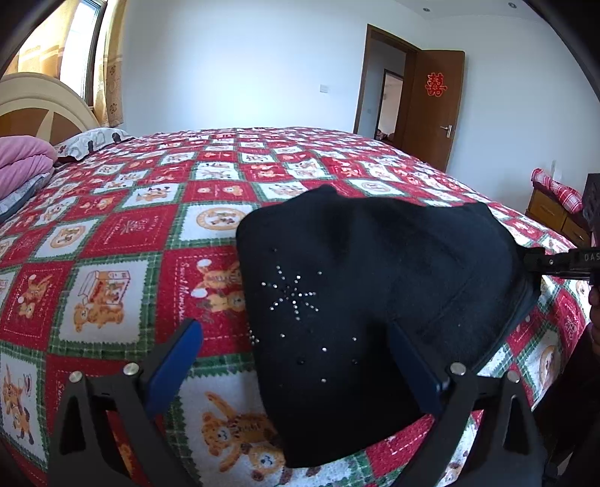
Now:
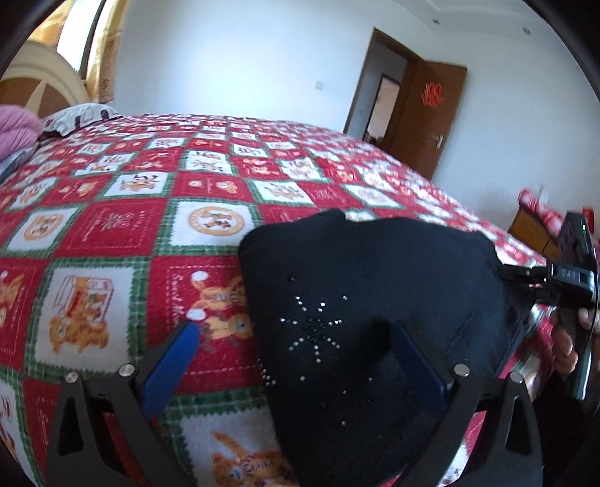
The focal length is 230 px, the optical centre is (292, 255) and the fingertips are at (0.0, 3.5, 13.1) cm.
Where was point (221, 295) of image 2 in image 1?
[222, 277]
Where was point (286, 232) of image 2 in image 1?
[273, 214]
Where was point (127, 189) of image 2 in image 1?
[142, 200]
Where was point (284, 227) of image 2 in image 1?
[271, 210]
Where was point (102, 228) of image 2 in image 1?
[121, 232]
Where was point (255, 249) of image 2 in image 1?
[246, 231]
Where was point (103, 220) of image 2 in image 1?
[121, 226]
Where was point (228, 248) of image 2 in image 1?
[231, 240]
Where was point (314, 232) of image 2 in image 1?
[302, 213]
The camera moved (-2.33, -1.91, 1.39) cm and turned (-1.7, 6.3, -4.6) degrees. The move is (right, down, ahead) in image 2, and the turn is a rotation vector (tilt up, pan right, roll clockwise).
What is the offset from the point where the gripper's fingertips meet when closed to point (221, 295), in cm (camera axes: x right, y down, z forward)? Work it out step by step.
Same point in image 1: (222, 277)
Lens distortion: small
Corrected for the turn = (222, 277) rotated by (1.7, -6.3, 4.6) degrees = (192, 264)
Shift in y = 264 - 295 = -31 px
Pixels from centre = 264 - 255 = 9 px
Depth = (focal length * move down - pixels from centre * move ahead) / shift = (230 * (-1.91) - 9 * 1.39) / (-31) = (-439.3 - 12.51) / (-31) = -451.81 / (-31) = 14.6 cm
Right of the camera ≈ -4.7 cm
Down from the camera ≈ 2.7 cm
From the fingertips = (right, down, depth) - fingertips = (-4.7, 2.7, 14.6) - (0.0, 3.5, 13.1) = (-4.7, -0.8, 1.5) cm
Between the fingers? no
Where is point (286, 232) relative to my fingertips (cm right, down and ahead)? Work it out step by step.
Same point in image 1: (273, 214)
Lens distortion: small
Corrected for the turn = (273, 214) rotated by (1.7, -6.3, 4.6) degrees = (251, 204)
Shift in x = 251 - 286 = -35 px
Pixels from centre = 251 - 292 = -41 px
Depth = (focal length * move right - pixels from centre * move ahead) / shift = (230 * (-2.33) - (-41) * 1.39) / (-35) = (-535.9 - (-56.99)) / (-35) = -478.91 / (-35) = 13.7 cm
Right of the camera = (x - centre x) * depth / focal length = (286 - 292) * 13.7 / 230 = -0.4 cm
Down from the camera = (y - centre y) * depth / focal length = (232 - 255) * 13.7 / 230 = -1.4 cm
From the fingertips = (right, down, depth) - fingertips = (-0.4, -1.4, 13.7) - (0.0, 3.5, 13.1) = (-0.4, -4.9, 0.6) cm
Between the fingers? no
